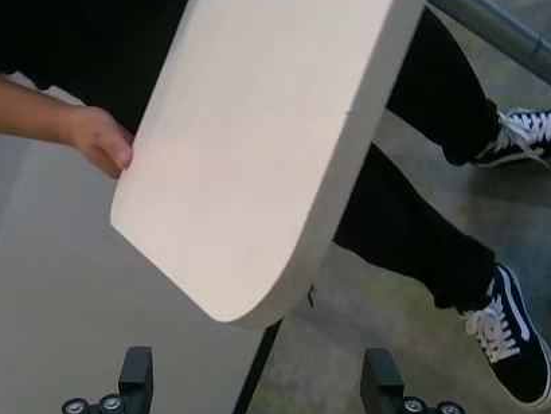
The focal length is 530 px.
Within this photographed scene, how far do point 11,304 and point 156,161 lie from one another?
3.472ft

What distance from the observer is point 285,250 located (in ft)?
0.77

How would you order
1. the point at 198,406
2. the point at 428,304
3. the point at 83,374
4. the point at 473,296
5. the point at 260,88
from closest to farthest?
1. the point at 260,88
2. the point at 473,296
3. the point at 428,304
4. the point at 83,374
5. the point at 198,406

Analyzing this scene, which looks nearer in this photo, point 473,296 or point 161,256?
point 161,256

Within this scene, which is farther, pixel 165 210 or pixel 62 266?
pixel 62 266

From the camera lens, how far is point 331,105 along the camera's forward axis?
24.3cm

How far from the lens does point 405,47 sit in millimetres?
239

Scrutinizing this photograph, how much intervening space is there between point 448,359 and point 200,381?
79.8 cm

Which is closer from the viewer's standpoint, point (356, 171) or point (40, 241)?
point (356, 171)

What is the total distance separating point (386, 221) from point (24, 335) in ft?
3.30

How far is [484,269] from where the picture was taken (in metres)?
0.97

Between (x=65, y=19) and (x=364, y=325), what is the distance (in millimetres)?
1018

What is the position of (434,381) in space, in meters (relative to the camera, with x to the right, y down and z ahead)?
(0.331, 0.365, 1.120)

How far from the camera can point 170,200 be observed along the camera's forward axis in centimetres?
38.5

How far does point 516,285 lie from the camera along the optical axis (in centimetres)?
100.7

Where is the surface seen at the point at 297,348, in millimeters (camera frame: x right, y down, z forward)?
(64, 421, 1557)

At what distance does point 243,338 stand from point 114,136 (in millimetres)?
1210

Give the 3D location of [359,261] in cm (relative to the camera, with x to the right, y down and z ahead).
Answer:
(22.7, 15.0, 146.5)

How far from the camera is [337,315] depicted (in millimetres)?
1461

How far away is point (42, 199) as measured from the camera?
1292mm

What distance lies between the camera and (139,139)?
54.2 centimetres

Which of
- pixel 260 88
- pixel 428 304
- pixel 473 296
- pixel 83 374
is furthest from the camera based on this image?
pixel 83 374

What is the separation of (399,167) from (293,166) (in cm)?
125.5
